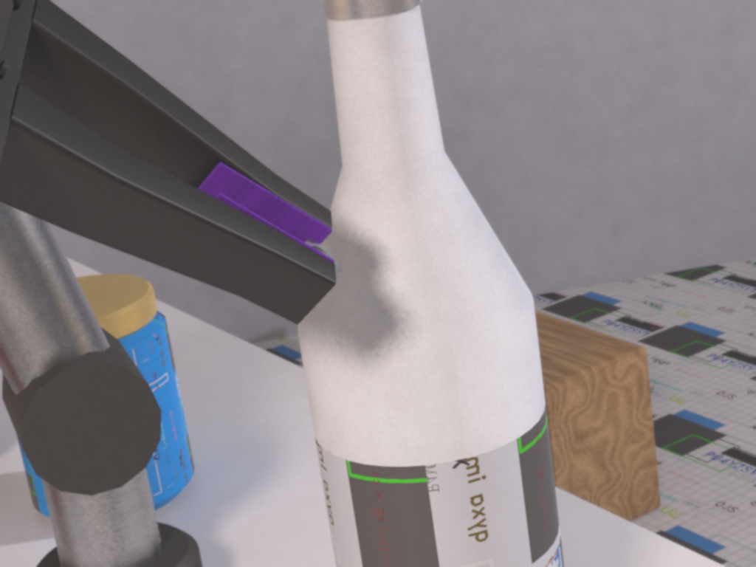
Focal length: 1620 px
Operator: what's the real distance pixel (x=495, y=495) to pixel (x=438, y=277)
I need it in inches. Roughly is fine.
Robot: 3 inches
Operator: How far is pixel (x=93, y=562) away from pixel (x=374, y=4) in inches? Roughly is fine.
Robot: 13 inches
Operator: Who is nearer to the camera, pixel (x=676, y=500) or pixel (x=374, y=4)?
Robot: pixel (x=374, y=4)
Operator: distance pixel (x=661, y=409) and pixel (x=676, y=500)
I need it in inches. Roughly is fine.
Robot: 14 inches
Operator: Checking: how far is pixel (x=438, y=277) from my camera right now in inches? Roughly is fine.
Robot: 19 inches
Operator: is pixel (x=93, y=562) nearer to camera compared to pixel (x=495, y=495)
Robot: no
